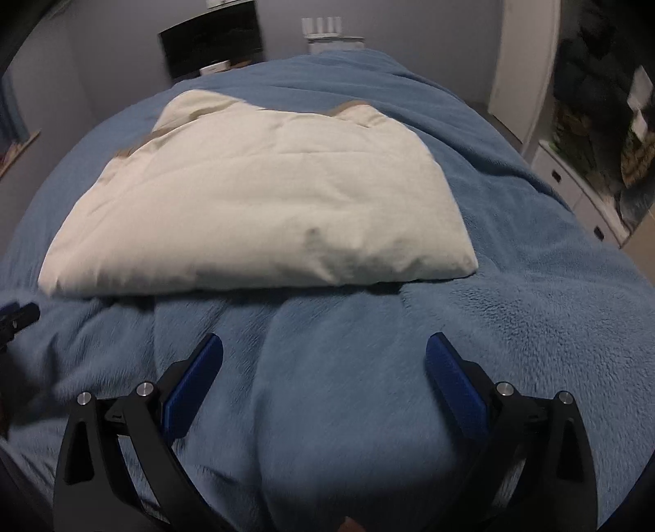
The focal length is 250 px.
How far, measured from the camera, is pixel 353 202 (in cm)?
18.4

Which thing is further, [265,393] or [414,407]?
[265,393]

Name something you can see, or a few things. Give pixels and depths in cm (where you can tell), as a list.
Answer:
- blue cover (532, 307): 10.9 cm
- dark screen (211, 41)

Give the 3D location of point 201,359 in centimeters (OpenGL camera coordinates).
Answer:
(-5.2, -3.8, -8.9)

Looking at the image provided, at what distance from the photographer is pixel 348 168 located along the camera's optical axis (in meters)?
0.201

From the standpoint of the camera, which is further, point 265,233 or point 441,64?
point 441,64

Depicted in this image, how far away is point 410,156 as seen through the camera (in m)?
0.216

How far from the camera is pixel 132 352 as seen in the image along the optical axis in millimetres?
165

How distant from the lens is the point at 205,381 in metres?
0.090

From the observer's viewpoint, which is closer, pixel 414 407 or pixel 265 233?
pixel 414 407

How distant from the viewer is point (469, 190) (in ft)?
0.899

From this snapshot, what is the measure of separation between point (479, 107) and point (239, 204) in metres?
2.528

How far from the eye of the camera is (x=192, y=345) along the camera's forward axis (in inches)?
6.75

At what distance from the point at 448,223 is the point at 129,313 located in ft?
1.001

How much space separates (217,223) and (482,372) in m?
0.183

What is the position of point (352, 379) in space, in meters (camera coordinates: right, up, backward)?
(0.015, -0.069, -0.141)

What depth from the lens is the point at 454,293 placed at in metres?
0.164

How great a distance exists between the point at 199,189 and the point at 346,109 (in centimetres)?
24.6
